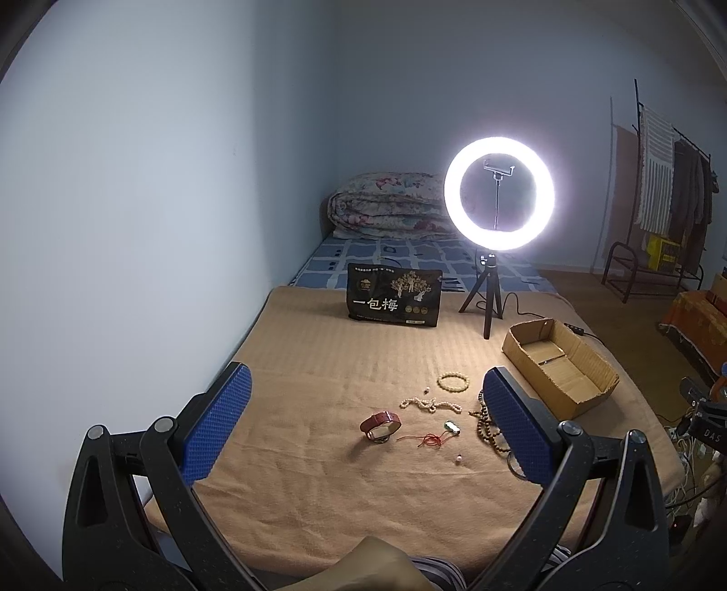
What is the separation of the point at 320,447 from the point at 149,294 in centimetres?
35.7

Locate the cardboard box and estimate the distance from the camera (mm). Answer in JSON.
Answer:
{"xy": [559, 364], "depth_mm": 511}

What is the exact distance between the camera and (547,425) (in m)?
0.07

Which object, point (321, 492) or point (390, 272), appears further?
point (390, 272)

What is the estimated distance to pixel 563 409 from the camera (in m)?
0.37

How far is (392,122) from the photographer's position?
1510 mm

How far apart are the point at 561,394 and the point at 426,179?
1171 millimetres

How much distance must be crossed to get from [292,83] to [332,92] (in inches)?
26.86

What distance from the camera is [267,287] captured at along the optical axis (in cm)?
79.9

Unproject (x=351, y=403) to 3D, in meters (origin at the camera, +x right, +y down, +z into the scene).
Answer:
(-0.023, 0.206, 0.470)

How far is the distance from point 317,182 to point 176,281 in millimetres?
955

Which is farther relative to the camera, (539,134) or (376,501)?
(539,134)

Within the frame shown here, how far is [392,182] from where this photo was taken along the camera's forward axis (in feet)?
4.23

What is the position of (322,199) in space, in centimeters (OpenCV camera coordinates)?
(-21.1, -44.2, 135.5)

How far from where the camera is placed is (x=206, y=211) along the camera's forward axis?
1.557 feet

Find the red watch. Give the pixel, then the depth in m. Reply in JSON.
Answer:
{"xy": [380, 424], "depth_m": 0.378}

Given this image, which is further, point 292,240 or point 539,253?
point 539,253

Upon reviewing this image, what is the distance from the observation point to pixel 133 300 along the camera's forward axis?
0.995 ft

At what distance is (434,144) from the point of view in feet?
5.13

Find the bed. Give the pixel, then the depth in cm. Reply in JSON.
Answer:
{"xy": [318, 478], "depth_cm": 33.5}
